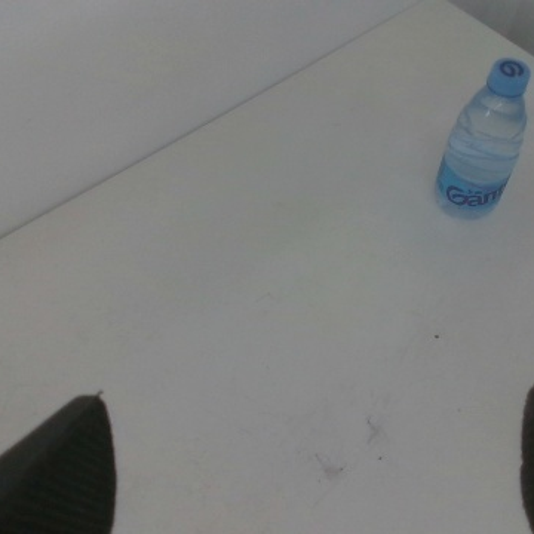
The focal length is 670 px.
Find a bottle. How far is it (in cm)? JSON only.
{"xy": [487, 135], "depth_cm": 56.3}
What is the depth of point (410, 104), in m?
0.771
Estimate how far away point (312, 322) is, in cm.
61.5
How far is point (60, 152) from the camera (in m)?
0.641
